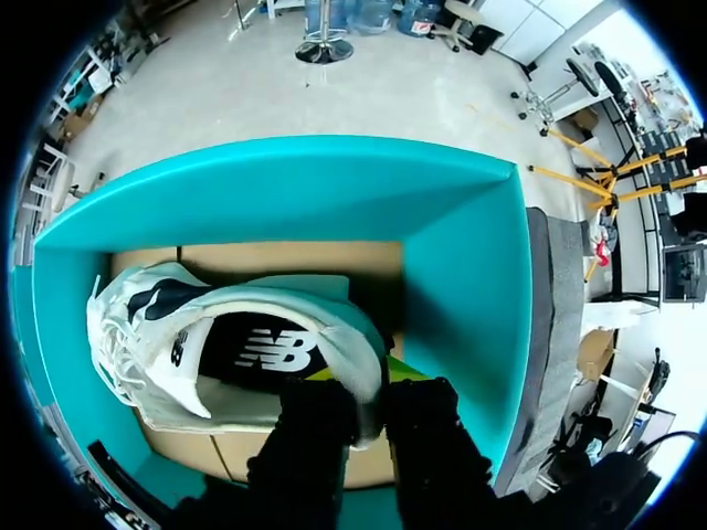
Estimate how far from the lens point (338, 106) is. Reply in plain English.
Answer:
38.5 inches from the camera.
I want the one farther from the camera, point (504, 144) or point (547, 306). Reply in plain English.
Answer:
Point (504, 144) sits farther back.
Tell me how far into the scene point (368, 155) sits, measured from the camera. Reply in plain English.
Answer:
It's 2.3 inches away.
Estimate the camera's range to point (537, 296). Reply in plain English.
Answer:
Depth: 9.2 inches.
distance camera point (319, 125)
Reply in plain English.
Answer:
About 37.9 inches from the camera.
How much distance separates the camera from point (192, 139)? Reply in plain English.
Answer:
33.4 inches from the camera.
